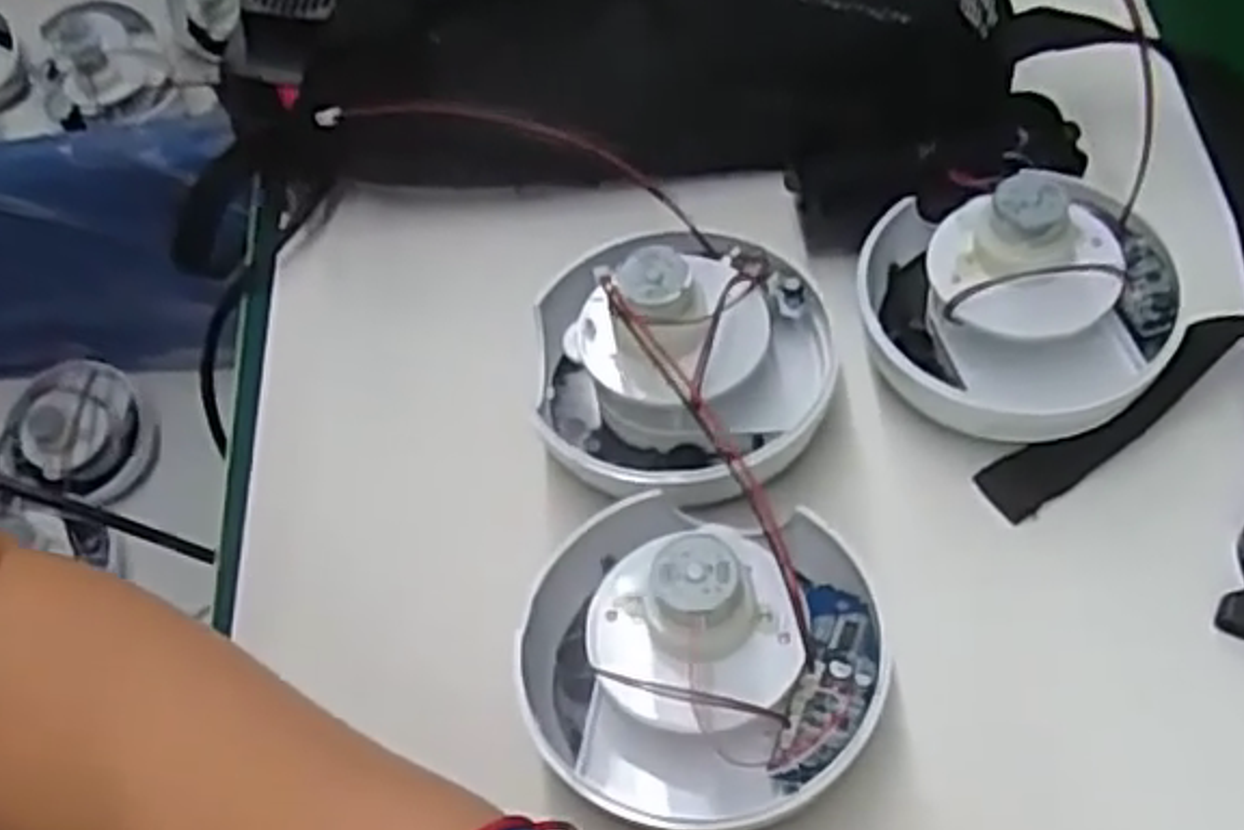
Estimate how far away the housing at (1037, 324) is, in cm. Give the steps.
Edge pixels: (859, 309), (1180, 309)
Physical size ≈ 11.0 cm
Size in the image = 1180 − 859 = 321 px
Focal length ≈ 1260 px
Depth = focal length × physical size ÷ size in the image = 1260 × 11.0 ÷ 321 = 43.2 cm
